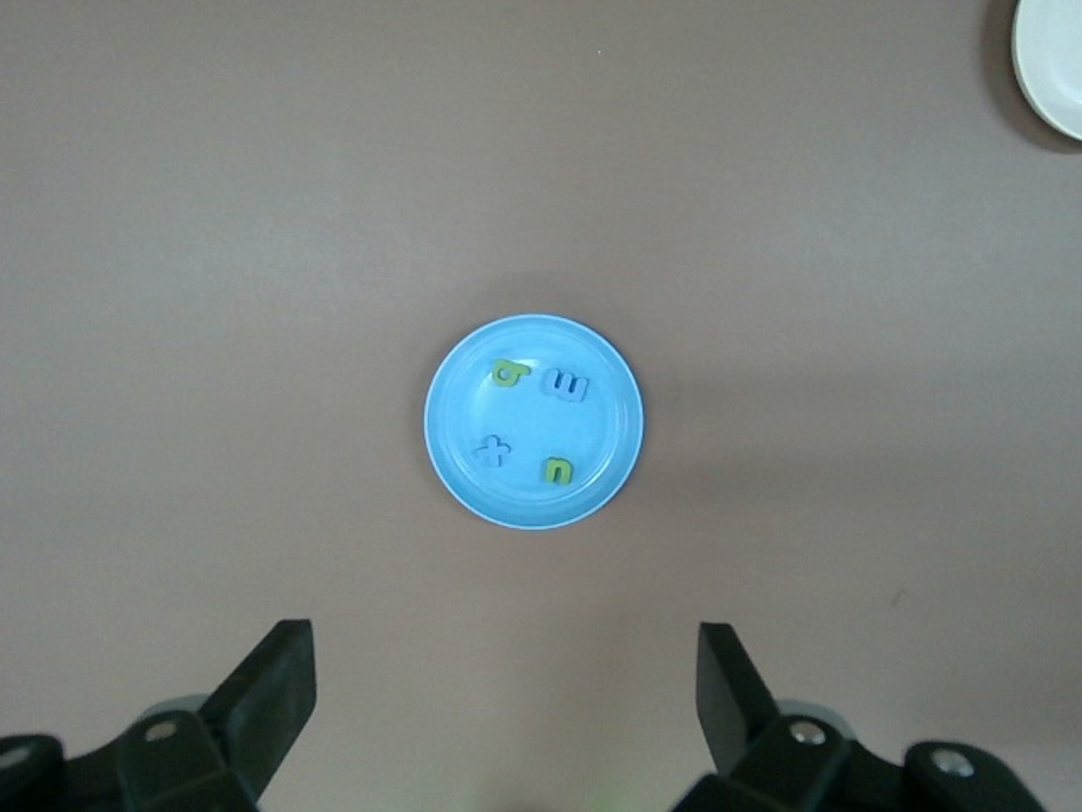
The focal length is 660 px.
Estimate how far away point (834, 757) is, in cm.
9.9
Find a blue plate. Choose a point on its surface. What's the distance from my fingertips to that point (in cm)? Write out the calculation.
Where the fingertips would meet: at (505, 661), depth: about 16.4 cm
Blue plate: at (535, 401), depth: about 61.5 cm
Forward = object depth - fingertip depth = 61.5 - 16.4 = 45.1 cm
Right of the fingertips: about 0.0 cm
Down from the fingertips: about -7.3 cm
Distance = sqrt(forward^2 + right^2 + down^2) = sqrt(45.1^2 + 0.0^2 + (-7.3)^2) = 45.7 cm
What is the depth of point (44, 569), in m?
0.629
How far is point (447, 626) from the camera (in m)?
0.651
